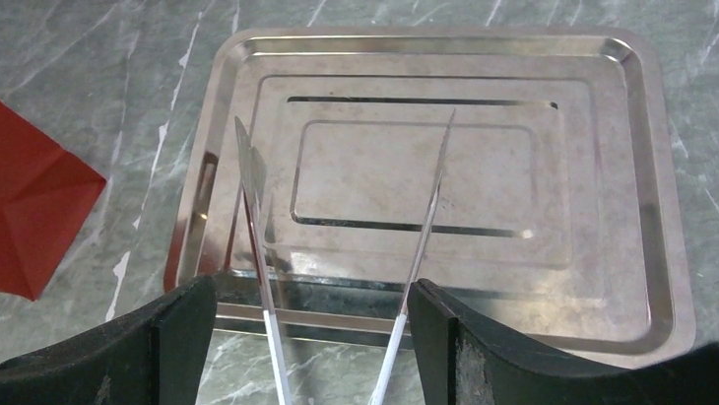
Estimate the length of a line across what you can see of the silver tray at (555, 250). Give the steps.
Real size: about 34.9 cm
Opposite edges: (191, 160), (676, 202)
Apparent size = sqrt((676 - 191)^2 + (202 - 160)^2) = 487 px
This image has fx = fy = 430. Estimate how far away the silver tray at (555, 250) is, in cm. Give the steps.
Distance from the camera = focal length * real size / apparent size = 430 * 34.9 / 487 = 30.8 cm
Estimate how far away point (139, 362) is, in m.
0.093
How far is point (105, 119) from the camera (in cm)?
37.8
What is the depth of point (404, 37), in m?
0.357
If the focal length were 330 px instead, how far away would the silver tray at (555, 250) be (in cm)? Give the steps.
Distance from the camera = focal length * real size / apparent size = 330 * 34.9 / 487 = 23.6 cm
